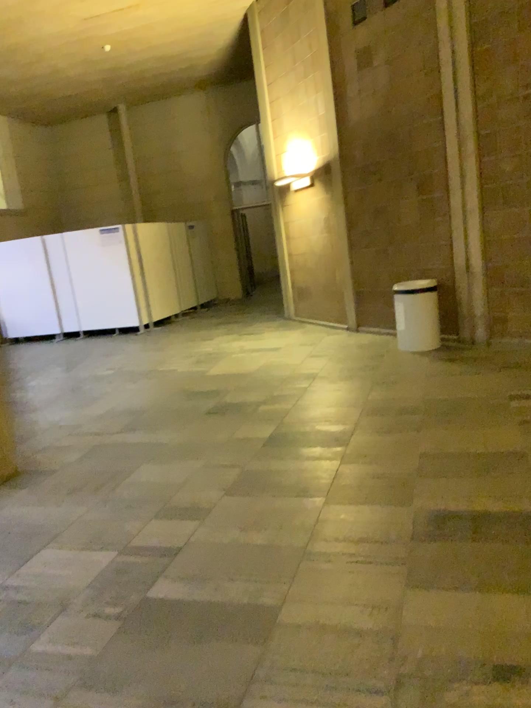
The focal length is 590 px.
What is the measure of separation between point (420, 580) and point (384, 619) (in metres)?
0.27

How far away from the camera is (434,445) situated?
3.70m

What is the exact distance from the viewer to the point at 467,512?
281 cm

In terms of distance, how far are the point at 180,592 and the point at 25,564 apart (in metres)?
0.89

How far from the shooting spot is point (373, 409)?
455 cm

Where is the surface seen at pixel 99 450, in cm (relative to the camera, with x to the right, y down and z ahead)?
(-121, 77, 435)

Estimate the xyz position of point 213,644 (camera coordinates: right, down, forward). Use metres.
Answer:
(-0.18, 1.07, 2.11)

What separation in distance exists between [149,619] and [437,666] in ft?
3.56

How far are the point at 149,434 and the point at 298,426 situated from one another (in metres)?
1.18

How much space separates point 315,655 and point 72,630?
38.2 inches

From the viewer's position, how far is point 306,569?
250 cm

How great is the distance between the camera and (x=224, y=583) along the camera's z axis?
248 cm

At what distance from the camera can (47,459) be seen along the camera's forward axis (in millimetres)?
4273

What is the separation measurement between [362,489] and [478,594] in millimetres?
1054

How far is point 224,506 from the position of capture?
3.21m

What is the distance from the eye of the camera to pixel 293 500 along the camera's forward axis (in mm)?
3178

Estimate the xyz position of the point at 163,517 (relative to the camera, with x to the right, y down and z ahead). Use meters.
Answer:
(-0.54, 0.92, 3.17)

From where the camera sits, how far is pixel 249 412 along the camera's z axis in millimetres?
4863
